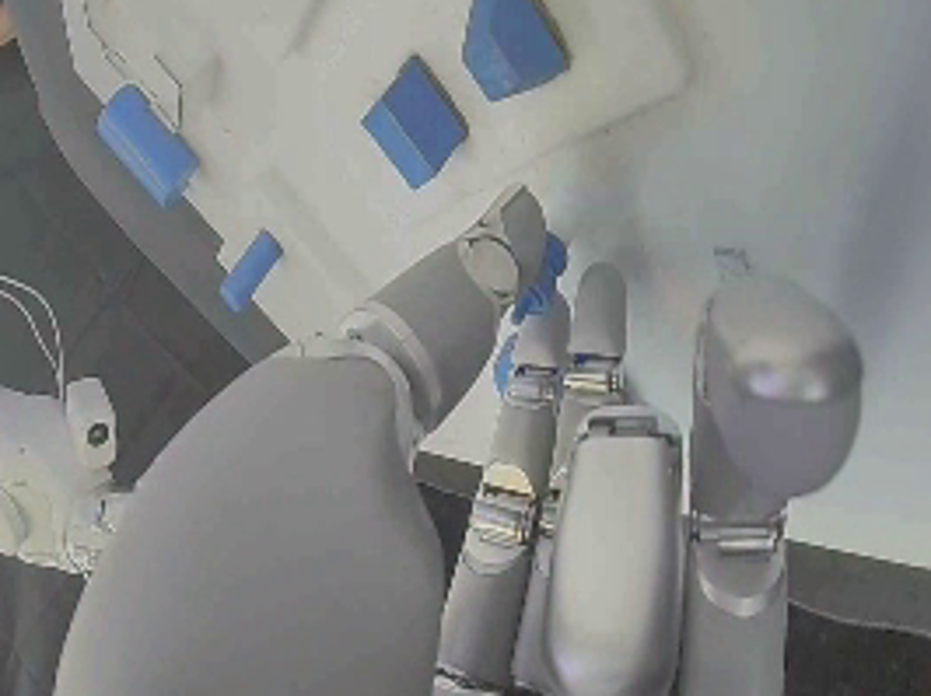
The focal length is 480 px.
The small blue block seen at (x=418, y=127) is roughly 19 mm across.
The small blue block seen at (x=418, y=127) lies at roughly 113 mm from the camera.
